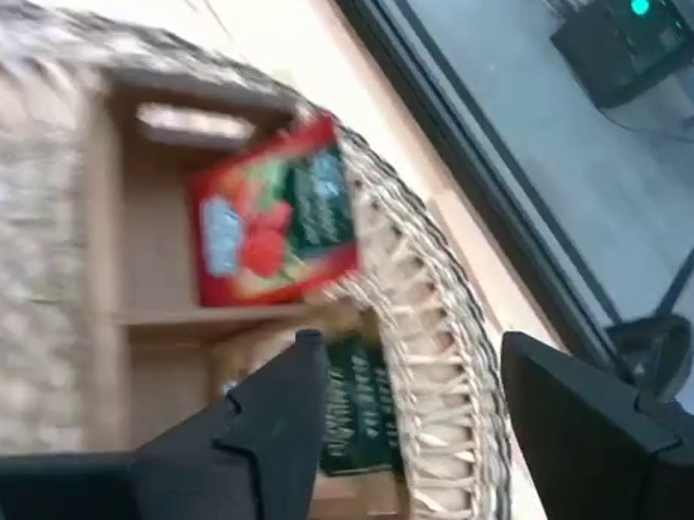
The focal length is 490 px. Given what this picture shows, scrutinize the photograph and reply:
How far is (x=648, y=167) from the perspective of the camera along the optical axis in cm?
237.7

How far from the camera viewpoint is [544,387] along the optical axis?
0.083m

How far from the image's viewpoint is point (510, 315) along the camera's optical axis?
31.1cm

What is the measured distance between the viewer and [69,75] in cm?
22.4

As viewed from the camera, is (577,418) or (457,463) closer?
(577,418)

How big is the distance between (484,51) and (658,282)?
1.236m

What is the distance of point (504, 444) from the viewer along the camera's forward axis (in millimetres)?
269

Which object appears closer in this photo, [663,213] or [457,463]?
[457,463]

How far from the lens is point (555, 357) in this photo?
0.292ft

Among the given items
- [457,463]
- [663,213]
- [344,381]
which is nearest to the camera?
[344,381]

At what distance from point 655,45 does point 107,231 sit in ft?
8.601

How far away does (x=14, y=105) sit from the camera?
0.683ft

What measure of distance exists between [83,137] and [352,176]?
0.445 ft

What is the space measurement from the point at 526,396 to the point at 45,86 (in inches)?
9.13

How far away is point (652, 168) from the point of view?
2395mm

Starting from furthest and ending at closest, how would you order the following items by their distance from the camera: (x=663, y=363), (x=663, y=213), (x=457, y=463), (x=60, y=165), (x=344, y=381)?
(x=663, y=213) → (x=663, y=363) → (x=457, y=463) → (x=60, y=165) → (x=344, y=381)

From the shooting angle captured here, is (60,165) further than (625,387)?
Yes

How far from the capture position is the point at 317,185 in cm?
18.5

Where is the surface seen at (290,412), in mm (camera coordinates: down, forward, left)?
(23, 74, 9)

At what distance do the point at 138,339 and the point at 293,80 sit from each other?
0.616ft

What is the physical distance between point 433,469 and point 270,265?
13.6cm

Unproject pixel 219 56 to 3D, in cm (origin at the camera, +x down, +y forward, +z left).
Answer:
(-11.2, 27.3, 7.0)

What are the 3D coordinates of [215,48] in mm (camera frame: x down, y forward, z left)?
(-117, 275, 73)
